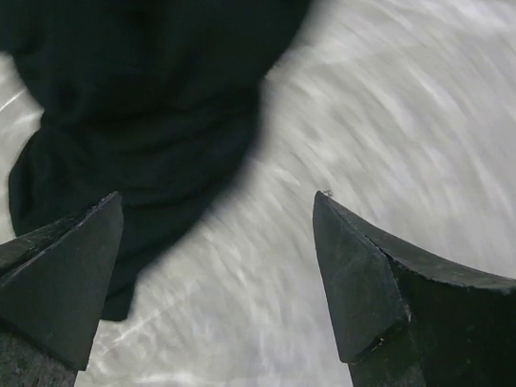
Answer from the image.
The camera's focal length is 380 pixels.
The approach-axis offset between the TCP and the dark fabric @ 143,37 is 4 in.
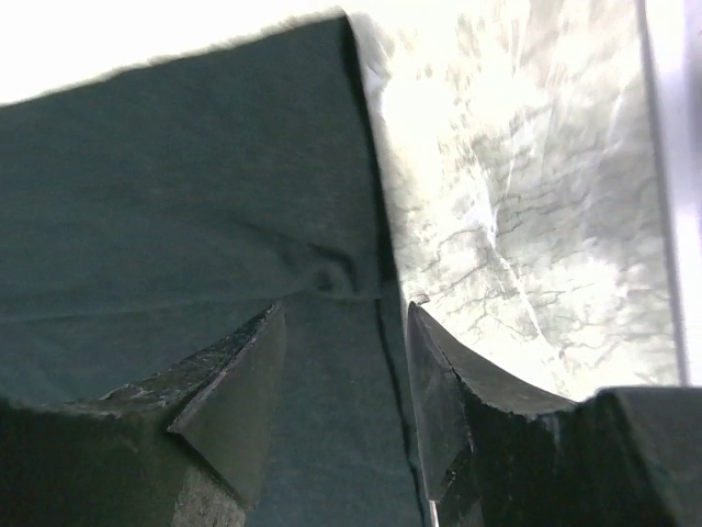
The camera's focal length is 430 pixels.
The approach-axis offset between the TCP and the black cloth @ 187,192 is 2 in.
